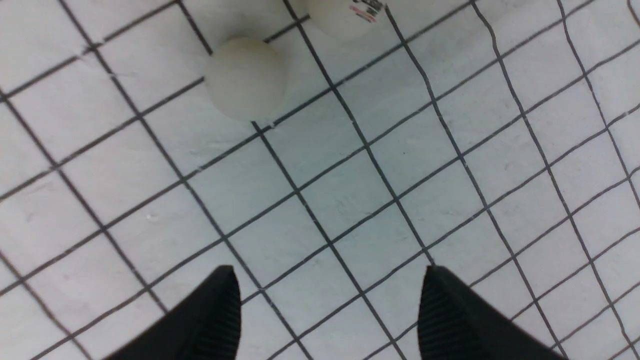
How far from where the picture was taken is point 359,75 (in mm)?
251

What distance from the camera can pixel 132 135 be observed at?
9.11 inches

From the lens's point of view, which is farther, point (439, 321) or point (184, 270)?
point (184, 270)

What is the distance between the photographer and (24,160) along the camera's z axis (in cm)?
22.3

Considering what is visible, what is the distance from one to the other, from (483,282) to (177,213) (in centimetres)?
19.3

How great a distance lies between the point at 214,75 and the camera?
8.07 inches

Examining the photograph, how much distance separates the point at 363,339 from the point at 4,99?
0.232 meters

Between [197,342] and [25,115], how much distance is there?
19.3cm

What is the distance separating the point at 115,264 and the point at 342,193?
12.8cm

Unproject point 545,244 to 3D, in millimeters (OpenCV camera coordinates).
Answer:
(146, 38, 296)

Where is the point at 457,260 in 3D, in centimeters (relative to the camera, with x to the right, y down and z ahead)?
(8.5, 4.7, 28.3)

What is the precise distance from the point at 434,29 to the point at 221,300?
0.212 metres

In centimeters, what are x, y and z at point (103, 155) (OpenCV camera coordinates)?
(-11.1, -1.6, 23.0)

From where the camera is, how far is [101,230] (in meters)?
0.235

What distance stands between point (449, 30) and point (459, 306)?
20.6 cm

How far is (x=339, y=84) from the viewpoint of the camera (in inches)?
9.82

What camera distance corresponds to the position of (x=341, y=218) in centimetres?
26.2

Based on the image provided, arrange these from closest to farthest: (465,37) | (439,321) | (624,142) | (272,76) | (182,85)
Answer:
(439,321) → (272,76) → (182,85) → (465,37) → (624,142)

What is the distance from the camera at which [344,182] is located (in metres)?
0.259

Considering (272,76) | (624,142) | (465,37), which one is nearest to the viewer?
(272,76)

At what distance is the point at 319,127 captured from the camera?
25.0 cm

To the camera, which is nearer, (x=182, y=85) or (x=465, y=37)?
(x=182, y=85)

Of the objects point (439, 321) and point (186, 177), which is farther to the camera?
point (186, 177)
